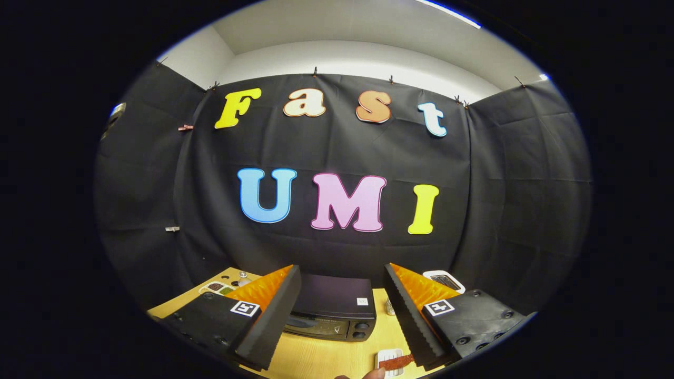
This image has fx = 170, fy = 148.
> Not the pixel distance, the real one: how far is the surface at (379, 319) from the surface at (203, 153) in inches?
Estimated: 52.9 inches.
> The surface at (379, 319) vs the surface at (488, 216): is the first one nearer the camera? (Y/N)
Y
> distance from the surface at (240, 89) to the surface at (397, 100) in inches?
About 41.7 inches, straight-line.
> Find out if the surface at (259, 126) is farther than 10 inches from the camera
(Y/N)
Y
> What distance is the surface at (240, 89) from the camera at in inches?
Close to 31.7 inches.
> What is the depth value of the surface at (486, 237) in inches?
It's about 30.7 inches away.
